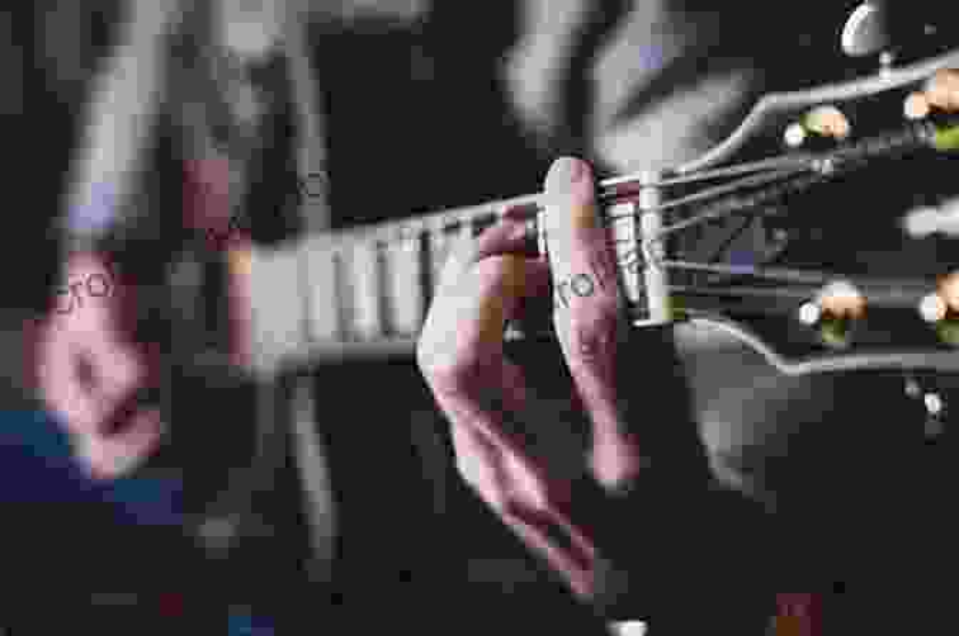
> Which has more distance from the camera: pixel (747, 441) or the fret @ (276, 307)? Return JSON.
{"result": "fret @ (276, 307)"}
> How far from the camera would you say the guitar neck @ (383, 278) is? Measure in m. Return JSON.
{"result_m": 0.599}
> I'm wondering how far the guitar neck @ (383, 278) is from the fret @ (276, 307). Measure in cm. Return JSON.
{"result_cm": 6.9}
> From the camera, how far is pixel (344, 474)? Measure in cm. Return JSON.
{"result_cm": 62.4}
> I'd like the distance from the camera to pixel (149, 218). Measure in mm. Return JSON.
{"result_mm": 682}
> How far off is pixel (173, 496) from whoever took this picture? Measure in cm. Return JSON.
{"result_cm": 68.4}
